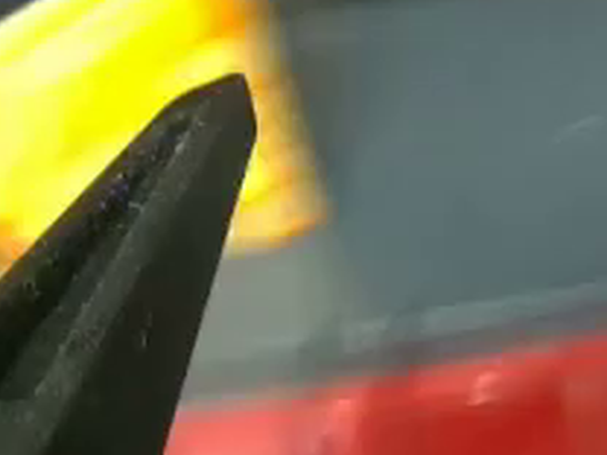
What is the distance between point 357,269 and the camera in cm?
22.1

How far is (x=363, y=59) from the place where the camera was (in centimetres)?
25.9

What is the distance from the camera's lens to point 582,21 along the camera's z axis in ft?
0.84

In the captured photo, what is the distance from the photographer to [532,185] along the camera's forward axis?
0.739 ft

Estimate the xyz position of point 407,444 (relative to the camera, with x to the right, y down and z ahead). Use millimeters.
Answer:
(23, 48, 213)

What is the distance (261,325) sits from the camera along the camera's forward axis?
216mm

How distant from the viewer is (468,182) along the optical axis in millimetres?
229

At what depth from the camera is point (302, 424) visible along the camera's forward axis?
0.21 meters

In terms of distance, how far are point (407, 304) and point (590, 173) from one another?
56 millimetres

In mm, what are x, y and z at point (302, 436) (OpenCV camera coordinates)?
(1, 44, 212)

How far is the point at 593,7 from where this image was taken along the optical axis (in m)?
0.26

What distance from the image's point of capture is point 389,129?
242mm

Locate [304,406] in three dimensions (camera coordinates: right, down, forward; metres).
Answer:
(0.001, 0.037, 0.207)
